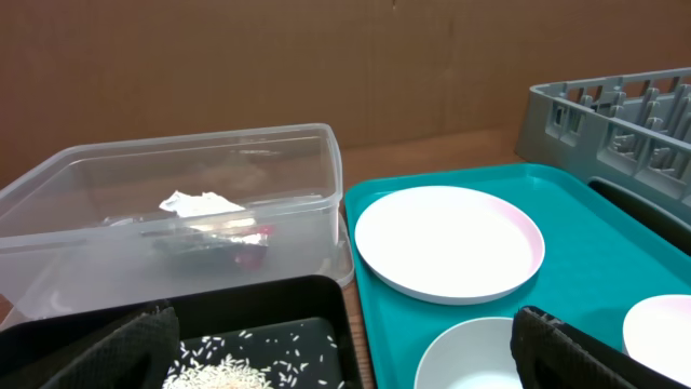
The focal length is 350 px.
Question: Left or right: where is the plate located at column 449, row 243 relative to the jaws? Reply in plain English.
Answer: From the hand's current position, the plate located at column 449, row 243 is to the right.

Question: Determine if the end effector, advanced 5 inches along its pointing direction, would still be short of the plate located at column 449, row 243.
Answer: yes

